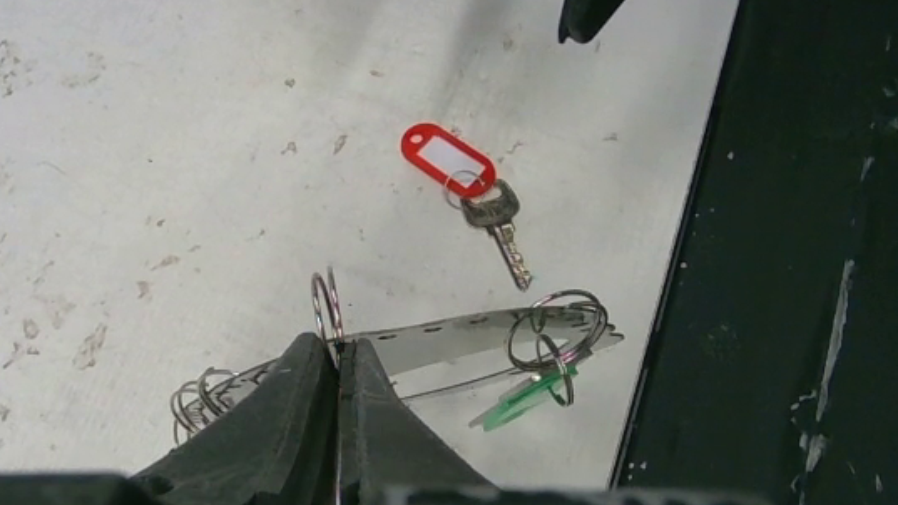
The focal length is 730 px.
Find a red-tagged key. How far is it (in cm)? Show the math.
Pixel: (437, 151)
Edge pixels: (405, 132), (490, 188)
Span in pixels = sqrt((490 - 405)^2 + (188 - 132)^2) = 102 px
Actual span ≈ 4.9 cm
Depth = focal length * actual span / span in pixels = 730 * 4.9 / 102 = 35.1 cm
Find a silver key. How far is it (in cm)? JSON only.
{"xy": [492, 213], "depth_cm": 32.1}
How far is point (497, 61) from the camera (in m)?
0.351
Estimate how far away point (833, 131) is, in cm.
31.7
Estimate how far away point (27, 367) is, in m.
0.325
